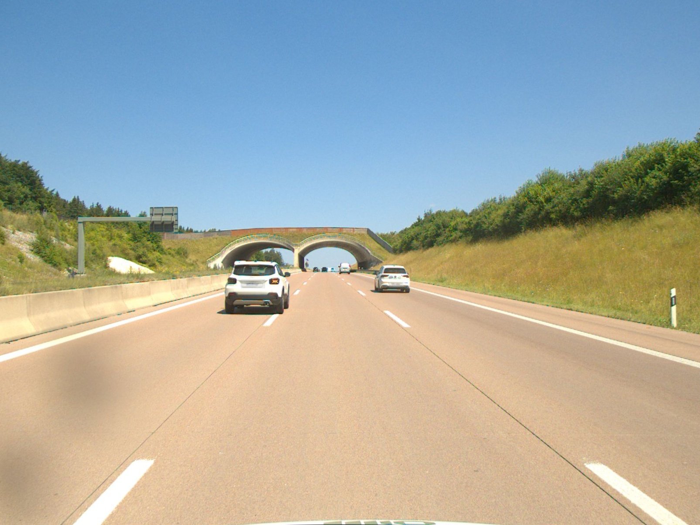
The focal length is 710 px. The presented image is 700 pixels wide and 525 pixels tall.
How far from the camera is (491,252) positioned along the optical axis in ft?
219

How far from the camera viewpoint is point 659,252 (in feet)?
107

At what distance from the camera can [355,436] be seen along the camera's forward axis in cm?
635

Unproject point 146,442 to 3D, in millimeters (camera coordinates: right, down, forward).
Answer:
(-1741, 1469, 6024)

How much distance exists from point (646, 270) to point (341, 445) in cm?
2740

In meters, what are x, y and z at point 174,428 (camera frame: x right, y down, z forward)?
(-1.64, 1.48, 6.61)

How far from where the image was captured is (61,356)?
1144 centimetres

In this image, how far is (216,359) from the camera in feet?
36.8

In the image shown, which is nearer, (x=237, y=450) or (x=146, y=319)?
(x=237, y=450)

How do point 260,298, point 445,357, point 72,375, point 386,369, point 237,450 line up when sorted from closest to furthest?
point 237,450
point 72,375
point 386,369
point 445,357
point 260,298

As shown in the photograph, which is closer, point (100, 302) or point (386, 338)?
point (386, 338)

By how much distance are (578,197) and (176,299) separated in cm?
3826

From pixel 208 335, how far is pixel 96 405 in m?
7.39

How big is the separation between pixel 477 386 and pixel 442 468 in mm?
3729

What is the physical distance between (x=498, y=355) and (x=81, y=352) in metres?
7.11

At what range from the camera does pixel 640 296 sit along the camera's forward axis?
27042 mm

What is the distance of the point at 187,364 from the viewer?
35.0ft

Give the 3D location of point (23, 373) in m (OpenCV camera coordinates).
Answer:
(-4.51, 1.46, 9.71)

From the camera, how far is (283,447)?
233 inches

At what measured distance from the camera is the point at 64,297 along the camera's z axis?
1675cm

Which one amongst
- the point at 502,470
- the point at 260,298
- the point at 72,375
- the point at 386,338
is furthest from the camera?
the point at 260,298

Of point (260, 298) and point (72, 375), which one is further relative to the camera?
point (260, 298)

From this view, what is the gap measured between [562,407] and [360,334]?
803 centimetres
